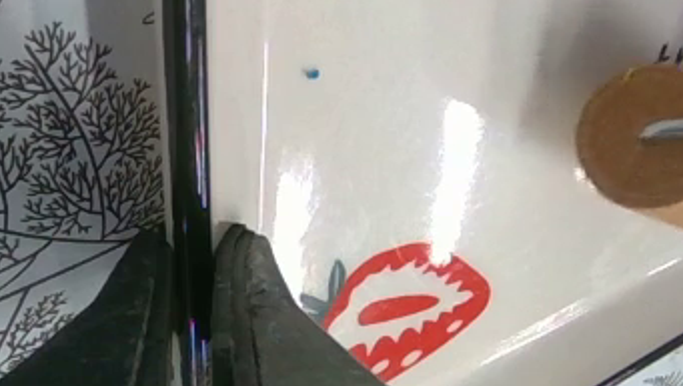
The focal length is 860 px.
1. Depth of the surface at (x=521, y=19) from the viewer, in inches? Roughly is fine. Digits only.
7
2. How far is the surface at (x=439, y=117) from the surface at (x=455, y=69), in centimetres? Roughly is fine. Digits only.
1
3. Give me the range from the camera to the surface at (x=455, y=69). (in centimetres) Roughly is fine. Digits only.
17
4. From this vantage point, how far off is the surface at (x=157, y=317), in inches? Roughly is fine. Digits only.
4
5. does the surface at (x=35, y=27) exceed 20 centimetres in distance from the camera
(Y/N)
N
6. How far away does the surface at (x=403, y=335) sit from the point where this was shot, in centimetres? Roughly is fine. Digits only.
21
